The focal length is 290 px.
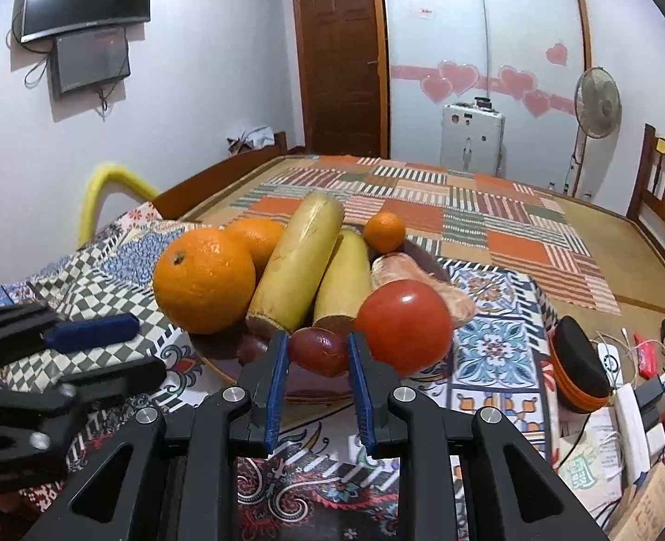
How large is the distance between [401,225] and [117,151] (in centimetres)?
142.7

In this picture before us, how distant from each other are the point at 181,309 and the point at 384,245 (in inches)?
6.46

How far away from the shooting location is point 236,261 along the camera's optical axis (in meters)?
0.155

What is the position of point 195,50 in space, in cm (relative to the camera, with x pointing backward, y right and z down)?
(-123.4, -81.5, -135.8)

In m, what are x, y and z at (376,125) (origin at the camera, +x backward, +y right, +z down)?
(-2.399, 0.425, -1.336)

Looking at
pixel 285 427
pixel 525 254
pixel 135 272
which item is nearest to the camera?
pixel 285 427

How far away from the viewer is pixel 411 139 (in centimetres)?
185.7

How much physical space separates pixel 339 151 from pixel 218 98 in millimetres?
1386

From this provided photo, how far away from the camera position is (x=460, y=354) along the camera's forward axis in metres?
0.178

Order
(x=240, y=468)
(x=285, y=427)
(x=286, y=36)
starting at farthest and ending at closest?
(x=286, y=36) > (x=285, y=427) > (x=240, y=468)

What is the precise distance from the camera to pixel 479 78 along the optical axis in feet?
4.635

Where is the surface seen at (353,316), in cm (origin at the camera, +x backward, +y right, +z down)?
(-15.4, 1.1, 2.5)

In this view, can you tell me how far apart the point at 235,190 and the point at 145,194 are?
641 mm

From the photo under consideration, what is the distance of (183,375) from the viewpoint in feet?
0.550

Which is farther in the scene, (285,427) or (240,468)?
(285,427)

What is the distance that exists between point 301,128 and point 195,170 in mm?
1464

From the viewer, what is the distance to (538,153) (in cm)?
150.8

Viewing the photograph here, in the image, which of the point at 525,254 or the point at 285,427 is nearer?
the point at 285,427

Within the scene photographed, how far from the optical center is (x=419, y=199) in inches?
33.59

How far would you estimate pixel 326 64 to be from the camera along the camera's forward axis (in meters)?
2.193

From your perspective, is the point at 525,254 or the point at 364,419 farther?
the point at 525,254

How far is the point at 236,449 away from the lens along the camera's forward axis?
6.4 cm

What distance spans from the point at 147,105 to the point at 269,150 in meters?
0.736
